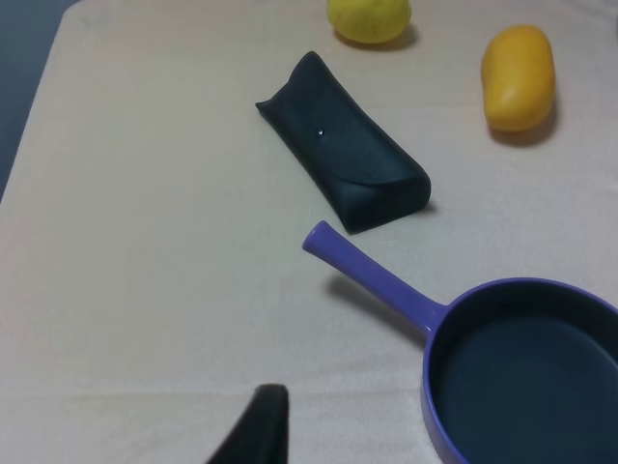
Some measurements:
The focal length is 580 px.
(1) Between point (389, 122) and point (501, 246), how far is it, in centimeters? Round it.
Solution: 15 centimetres
(2) Between point (596, 415) and point (508, 75), how far is it, in centimeters? Round it.
Solution: 27 centimetres
(3) Between point (254, 305) and point (517, 223), how far is it, in centimeters? Round it.
Solution: 21 centimetres
(4) Could you check which is nearer to the camera, point (81, 91) or point (517, 223)?
Solution: point (517, 223)
(5) I'm checking: point (501, 246) further than 20 centimetres from the camera? True or false?
Solution: true
(6) what is distance of point (389, 122) to the camera
Use centimeters. Round it.
Solution: 51 centimetres
(7) How much more depth does point (254, 305) have than point (596, 415), in centimeters? Round it.
Solution: 5 centimetres
(8) Quick one: depth of point (508, 75), in centimeters? Round it.
Solution: 49 centimetres
